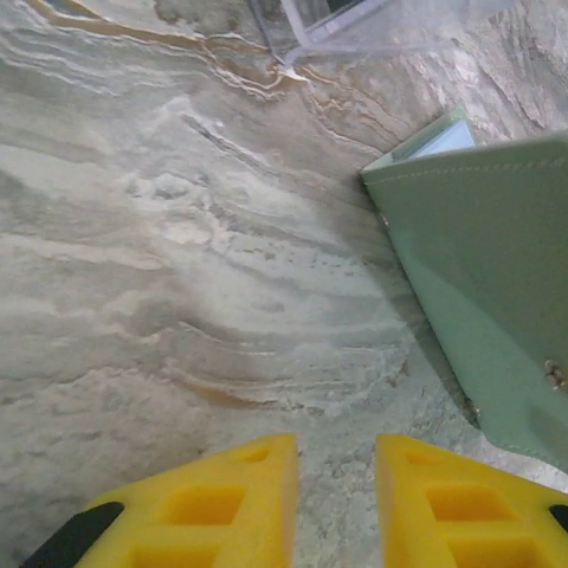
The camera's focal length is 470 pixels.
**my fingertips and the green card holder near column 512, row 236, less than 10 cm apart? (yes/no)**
yes

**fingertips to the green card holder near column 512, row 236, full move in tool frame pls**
right 3.5 cm, up 4.1 cm, forward 1.9 cm

